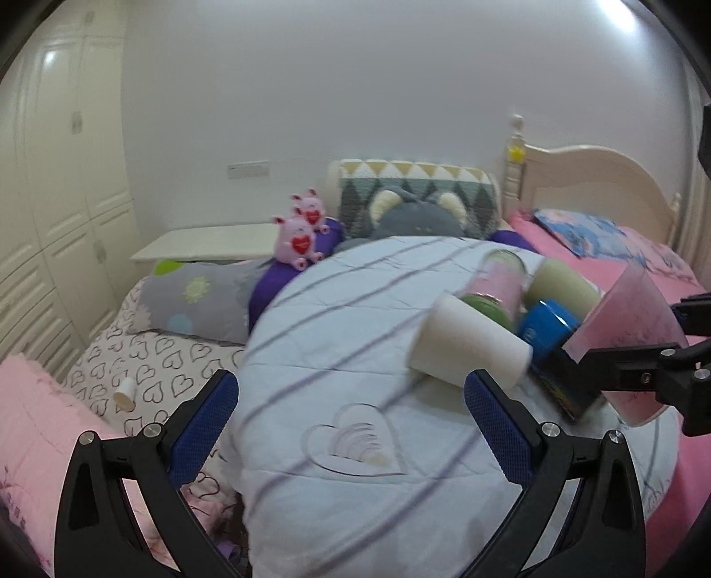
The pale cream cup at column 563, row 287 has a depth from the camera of twenty-three centimetres.
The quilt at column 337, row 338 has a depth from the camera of twenty-seven centimetres.
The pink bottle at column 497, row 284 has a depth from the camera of twenty-three centimetres.
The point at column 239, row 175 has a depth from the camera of one hundred twenty-four centimetres.
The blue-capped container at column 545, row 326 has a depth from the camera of twenty centimetres.
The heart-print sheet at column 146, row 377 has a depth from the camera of seventy centimetres.
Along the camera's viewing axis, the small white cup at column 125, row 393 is fifty-eight centimetres out.
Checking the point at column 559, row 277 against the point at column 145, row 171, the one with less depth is the point at column 559, row 277.
